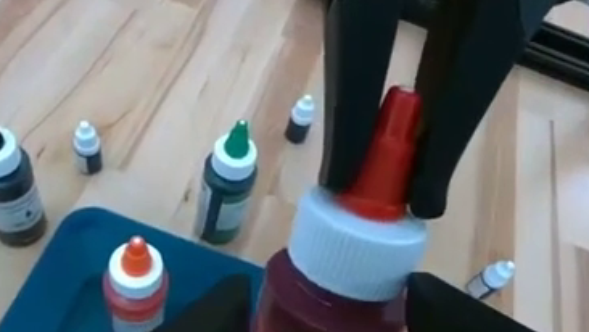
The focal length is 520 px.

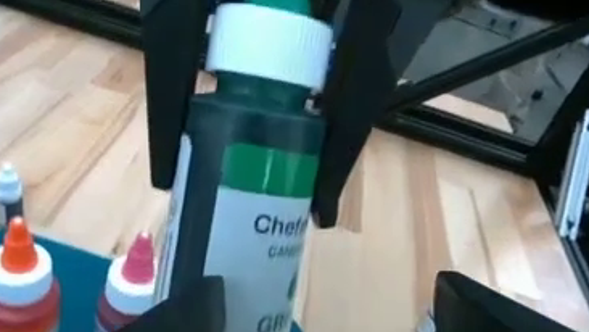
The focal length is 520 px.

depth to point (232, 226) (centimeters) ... 10.8
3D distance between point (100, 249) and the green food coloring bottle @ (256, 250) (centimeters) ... 30.3
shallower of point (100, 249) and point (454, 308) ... point (454, 308)
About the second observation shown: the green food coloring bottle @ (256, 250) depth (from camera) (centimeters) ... 10.9
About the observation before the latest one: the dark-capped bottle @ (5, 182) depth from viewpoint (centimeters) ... 29.8
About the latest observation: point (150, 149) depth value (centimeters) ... 11.6
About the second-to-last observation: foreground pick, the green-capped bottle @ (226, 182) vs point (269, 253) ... green-capped bottle @ (226, 182)
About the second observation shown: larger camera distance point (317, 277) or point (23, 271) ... point (317, 277)
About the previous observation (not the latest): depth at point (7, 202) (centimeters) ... 30.8
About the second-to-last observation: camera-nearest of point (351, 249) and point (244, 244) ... point (351, 249)
